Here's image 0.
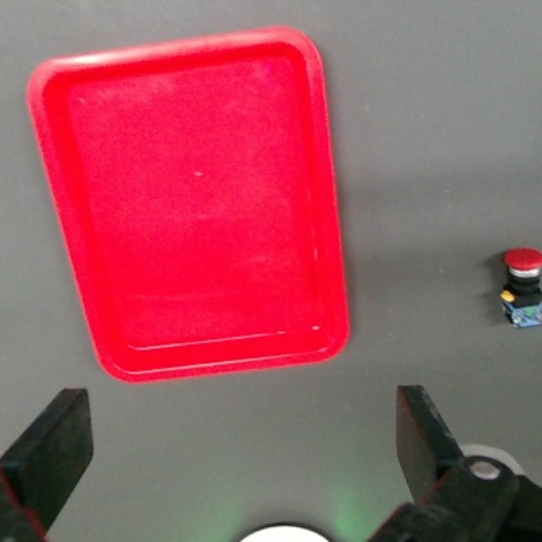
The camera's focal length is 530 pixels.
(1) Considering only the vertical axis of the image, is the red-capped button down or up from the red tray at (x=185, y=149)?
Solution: down
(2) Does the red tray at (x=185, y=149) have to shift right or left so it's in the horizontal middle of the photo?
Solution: right
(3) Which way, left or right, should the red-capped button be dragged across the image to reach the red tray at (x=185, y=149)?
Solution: left
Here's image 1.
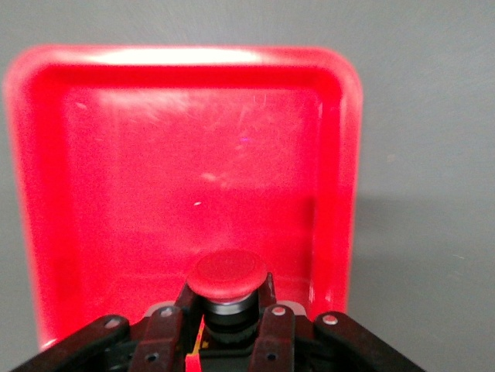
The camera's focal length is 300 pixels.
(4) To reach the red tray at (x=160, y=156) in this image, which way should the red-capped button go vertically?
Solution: up
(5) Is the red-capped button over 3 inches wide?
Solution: No
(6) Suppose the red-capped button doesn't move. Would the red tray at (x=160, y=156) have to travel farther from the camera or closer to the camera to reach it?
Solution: closer
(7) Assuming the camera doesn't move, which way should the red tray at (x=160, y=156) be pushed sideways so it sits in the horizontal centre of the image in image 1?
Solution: right
